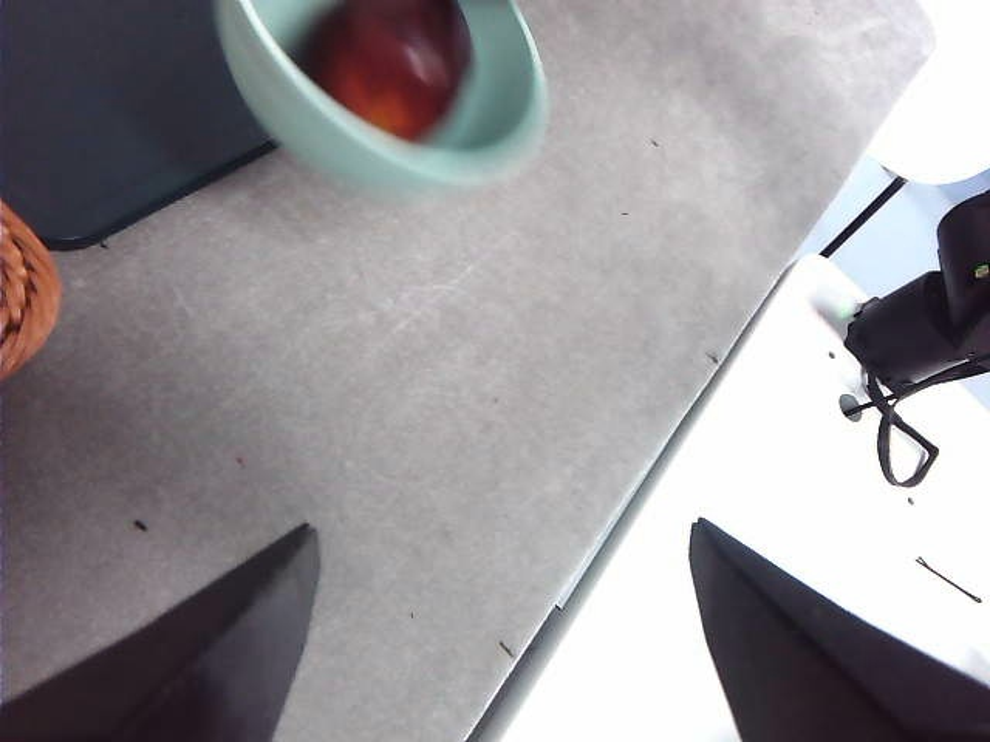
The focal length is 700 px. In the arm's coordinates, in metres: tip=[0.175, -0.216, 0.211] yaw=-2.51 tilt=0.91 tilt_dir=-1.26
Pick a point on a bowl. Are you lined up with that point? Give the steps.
Bowl: pixel (389, 93)
Where the gripper would land if it went straight down: (331, 659)
Gap right in the image ≈ -0.016 m (as if seen from straight overhead; perspective puts the point's pixel right of the landing spot)
Gap up in the image ≈ 0.216 m
Image right, in the arm's axes = (cos(yaw), sin(yaw)) = (cos(-2.51), sin(-2.51)) = (-0.807, -0.590)
Image up, in the arm's axes = (-sin(yaw), cos(yaw)) = (0.590, -0.807)
Move = gap right × image right + gap up × image up = -0.016 × (-0.807, -0.590) + 0.216 × (0.590, -0.807) = (0.140, -0.165) m
Target = tip + move = (0.175, -0.216) + (0.140, -0.165) = (0.315, -0.381) m
Length of the move = √(0.140² + (-0.165)²) = 0.216 m
Lined up (within 0.02 m)? 0.216 ≥ 0.02, so no
